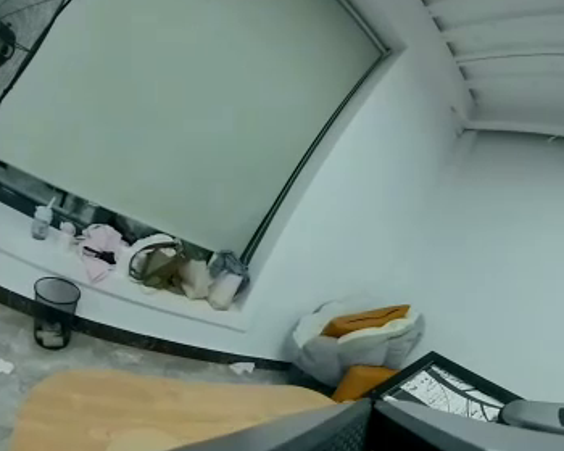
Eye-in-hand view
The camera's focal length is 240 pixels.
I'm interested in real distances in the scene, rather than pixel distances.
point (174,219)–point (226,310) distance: 61 cm.
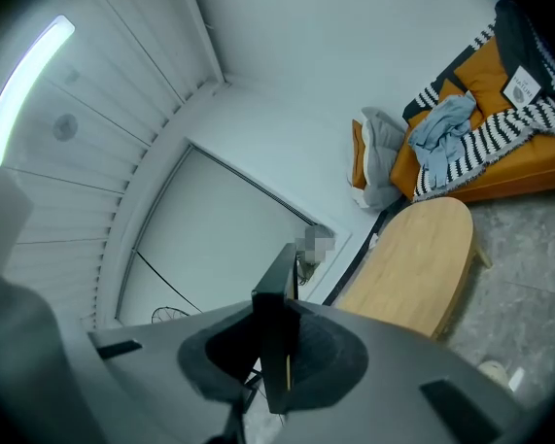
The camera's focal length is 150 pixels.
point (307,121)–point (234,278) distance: 199 cm.
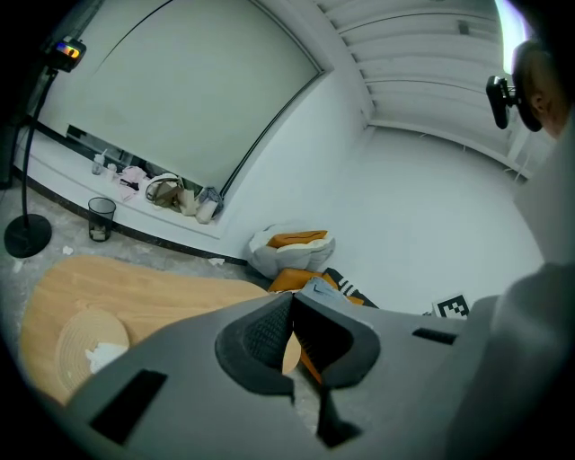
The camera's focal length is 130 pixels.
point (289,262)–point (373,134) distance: 210 cm.
